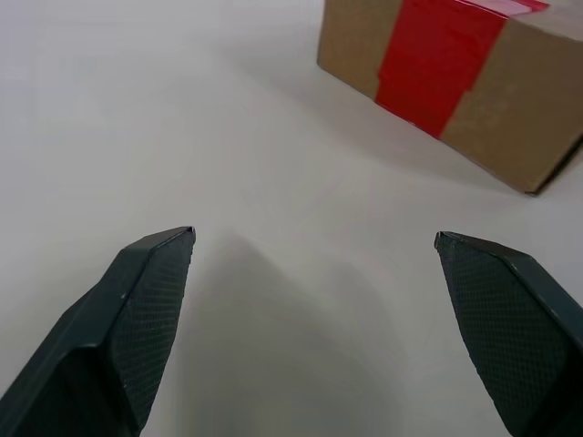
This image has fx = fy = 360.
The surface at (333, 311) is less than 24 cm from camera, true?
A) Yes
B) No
A) Yes
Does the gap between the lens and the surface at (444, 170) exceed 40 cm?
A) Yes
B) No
B) No
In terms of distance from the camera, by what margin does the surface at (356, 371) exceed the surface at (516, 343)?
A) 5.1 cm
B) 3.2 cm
B) 3.2 cm
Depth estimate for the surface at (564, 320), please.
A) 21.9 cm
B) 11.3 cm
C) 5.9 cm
C) 5.9 cm
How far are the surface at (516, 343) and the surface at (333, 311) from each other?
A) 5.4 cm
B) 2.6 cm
A) 5.4 cm
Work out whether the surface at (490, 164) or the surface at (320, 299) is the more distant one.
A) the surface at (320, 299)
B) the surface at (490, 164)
B) the surface at (490, 164)
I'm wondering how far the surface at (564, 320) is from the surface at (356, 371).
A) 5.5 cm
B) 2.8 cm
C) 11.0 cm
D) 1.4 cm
A) 5.5 cm
